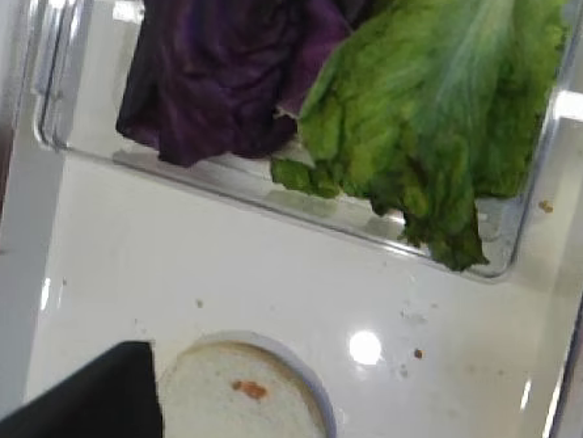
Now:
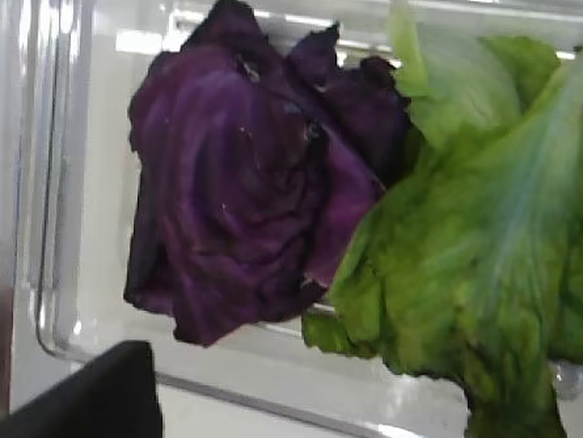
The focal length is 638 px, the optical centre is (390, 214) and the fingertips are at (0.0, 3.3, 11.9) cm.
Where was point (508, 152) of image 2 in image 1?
out of view
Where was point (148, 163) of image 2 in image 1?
[152, 2]
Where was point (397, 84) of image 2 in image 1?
out of view
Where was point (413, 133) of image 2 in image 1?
out of view
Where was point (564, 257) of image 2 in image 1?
[493, 95]
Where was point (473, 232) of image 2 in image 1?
[422, 58]
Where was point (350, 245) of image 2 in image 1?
[319, 76]
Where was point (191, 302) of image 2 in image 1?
[176, 131]
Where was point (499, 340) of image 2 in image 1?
[435, 158]
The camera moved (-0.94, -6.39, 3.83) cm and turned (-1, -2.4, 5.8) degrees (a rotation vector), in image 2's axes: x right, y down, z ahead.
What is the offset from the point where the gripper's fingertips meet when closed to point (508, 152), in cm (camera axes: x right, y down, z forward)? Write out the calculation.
In image 1: out of view, so can't triangulate
Depth ≈ 17.9 cm
Right of the camera = (x − centre x) × depth / focal length = (508 − 390) × 17.9 / 638 = 3.3 cm
Down from the camera = (y − centre y) × depth / focal length = (152 − 214) × 17.9 / 638 = -1.7 cm
Offset = (right, down, depth) − fingertips = (3.3, -1.7, 17.9) − (0.0, 3.3, 11.9) = (3.3, -5.0, 6.0) cm
Between the fingers? no
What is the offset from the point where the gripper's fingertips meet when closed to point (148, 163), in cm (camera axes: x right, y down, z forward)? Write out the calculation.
In image 1: (152, 2)
Lens distortion: small
Without the rotation = (152, 2) rotated by (1, 2.4, -5.8) degrees = (160, 17)
Shift in y = 17 − 163 = -146 px
Pixels from centre = 17 − 214 = -197 px
Depth = (focal length × move down − pixels from centre × move ahead) / shift = (638 × (-6.39) − (-197) × 3.83) / (-146) = (-4076.82 − (-754.51)) / (-146) = -3322.31 / (-146) = 22.8 cm
Right of the camera = (x − centre x) × depth / focal length = (148 − 390) × 22.8 / 638 = -8.6 cm
Down from the camera = (y − centre y) × depth / focal length = (163 − 214) × 22.8 / 638 = -1.8 cm
Offset = (right, down, depth) − fingertips = (-8.6, -1.8, 22.8) − (0.0, 3.3, 11.9) = (-8.6, -5.1, 10.9) cm
Between the fingers? no
